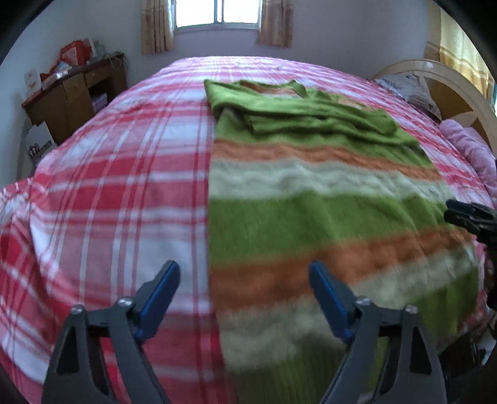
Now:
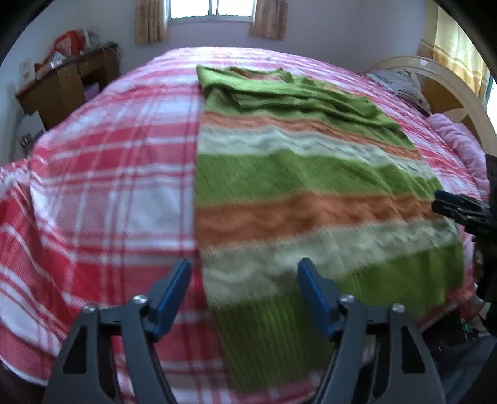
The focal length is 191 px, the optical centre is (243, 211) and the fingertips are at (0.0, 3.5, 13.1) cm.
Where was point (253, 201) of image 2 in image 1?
[274, 259]
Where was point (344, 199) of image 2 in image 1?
[371, 247]
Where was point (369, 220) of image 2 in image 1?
[394, 266]
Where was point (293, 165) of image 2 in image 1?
[317, 210]
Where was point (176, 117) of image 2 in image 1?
[183, 144]
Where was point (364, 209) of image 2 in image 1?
[389, 255]
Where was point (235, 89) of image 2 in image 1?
[248, 109]
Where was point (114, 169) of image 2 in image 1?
[116, 211]
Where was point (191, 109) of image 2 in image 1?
[199, 134]
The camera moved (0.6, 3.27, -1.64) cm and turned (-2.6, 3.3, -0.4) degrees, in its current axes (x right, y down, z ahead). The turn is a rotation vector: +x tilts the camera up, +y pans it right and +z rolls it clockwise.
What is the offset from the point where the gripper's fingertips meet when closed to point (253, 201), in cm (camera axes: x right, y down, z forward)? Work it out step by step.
Match in image 1: (274, 259)
Lens distortion: small
Without the rotation = (274, 259) rotated by (2.6, -3.3, 0.4) degrees = (262, 250)
Parallax in y = 250 - 201 = 49 px
Pixels from centre = 250 - 211 = 39 px
Depth = (focal length * move down - pixels from centre * move ahead) / parallax = (191 * 3.27 - 39 * (-1.64)) / 49 = (624.57 - (-63.96)) / 49 = 688.53 / 49 = 14.1 cm
Right of the camera = (x - centre x) * depth / focal length = (253 - 243) * 14.1 / 191 = 0.7 cm
Down from the camera = (y - centre y) * depth / focal length = (201 - 211) * 14.1 / 191 = -0.7 cm
From the fingertips = (right, down, depth) - fingertips = (0.7, -0.7, 14.1) - (0.0, 3.5, 13.1) = (0.7, -4.2, 1.0) cm
If I closed now, would that point be between the fingertips? no
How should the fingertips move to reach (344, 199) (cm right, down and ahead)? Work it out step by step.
Match in image 1: (371, 247)
Lens distortion: too large to triangulate
Depth ~ 14.6 cm
Right of the camera ~ 8.7 cm
Down from the camera ~ -1.0 cm
From the fingertips = (right, down, depth) - fingertips = (8.7, -1.0, 14.6) - (0.0, 3.5, 13.1) = (8.7, -4.5, 1.5) cm
If I closed now, would that point be between the fingertips? no
